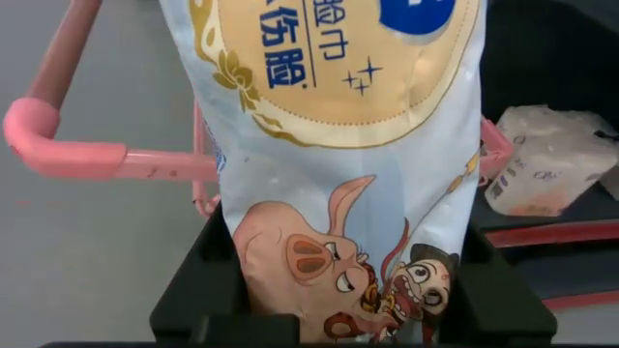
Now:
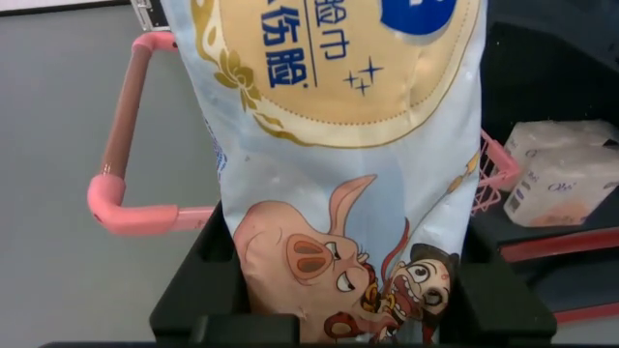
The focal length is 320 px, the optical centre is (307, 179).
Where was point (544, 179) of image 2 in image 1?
[530, 166]
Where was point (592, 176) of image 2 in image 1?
[578, 166]
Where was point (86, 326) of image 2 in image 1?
[26, 296]
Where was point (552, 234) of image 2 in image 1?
[530, 224]
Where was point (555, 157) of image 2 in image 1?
[545, 144]
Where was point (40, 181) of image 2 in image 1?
out of view
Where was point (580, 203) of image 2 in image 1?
[562, 194]
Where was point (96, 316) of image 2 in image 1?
[39, 286]
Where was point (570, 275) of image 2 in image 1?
[533, 269]
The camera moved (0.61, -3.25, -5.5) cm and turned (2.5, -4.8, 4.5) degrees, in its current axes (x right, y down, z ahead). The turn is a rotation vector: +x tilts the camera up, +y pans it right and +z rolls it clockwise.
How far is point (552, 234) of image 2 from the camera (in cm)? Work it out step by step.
In image 1: (530, 224)
Lens distortion: small
With the camera's turn undone = (530, 224) rotated by (-2.5, 4.8, -4.5) degrees = (578, 222)
Shift in x = 578 - 552 = 26 px
Pixels from centre = 578 - 307 = 271 px
Depth = (focal length × move right - pixels from centre × move ahead) / shift = (320 × 0.61 - 271 × (-5.5)) / 26 = (195.2 - (-1490.5)) / 26 = 1685.7 / 26 = 64.8 cm
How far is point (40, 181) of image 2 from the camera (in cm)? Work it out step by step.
In image 1: out of view, so can't triangulate
Depth by eye ≈ 152.9 cm
